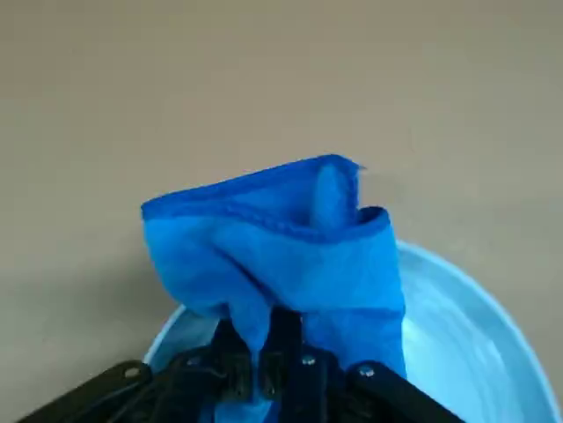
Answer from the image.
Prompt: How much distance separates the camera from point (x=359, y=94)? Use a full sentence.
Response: The camera sees point (x=359, y=94) at a depth of 206 millimetres.

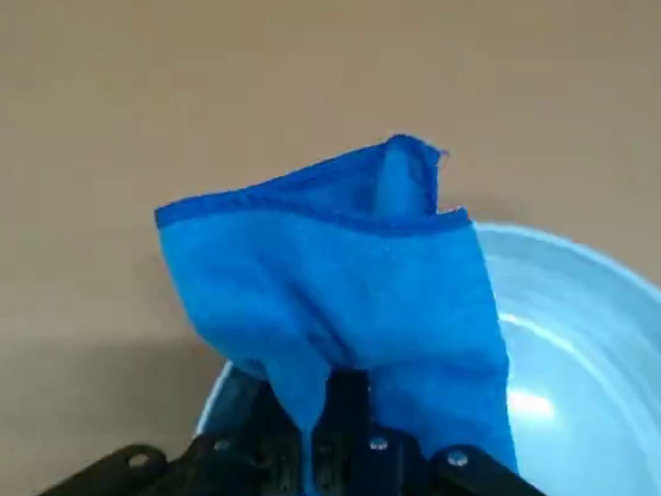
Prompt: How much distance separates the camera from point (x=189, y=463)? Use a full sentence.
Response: The camera sees point (x=189, y=463) at a depth of 92 millimetres.

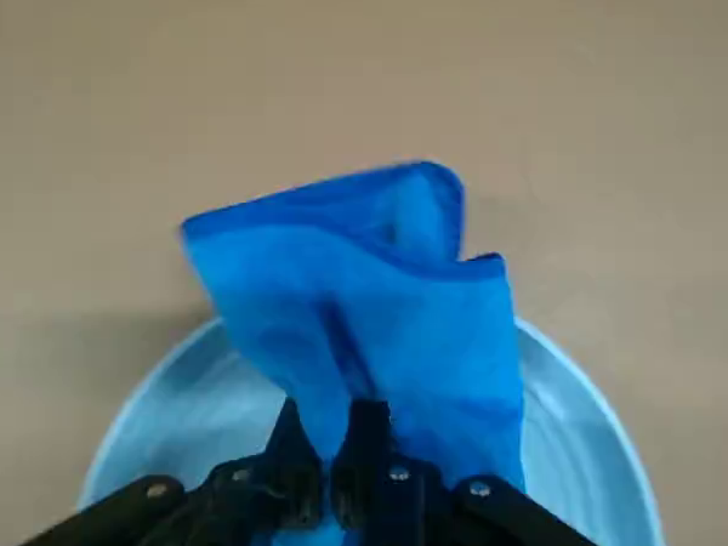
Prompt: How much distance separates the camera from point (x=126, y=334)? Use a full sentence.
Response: The camera sees point (x=126, y=334) at a depth of 189 millimetres.

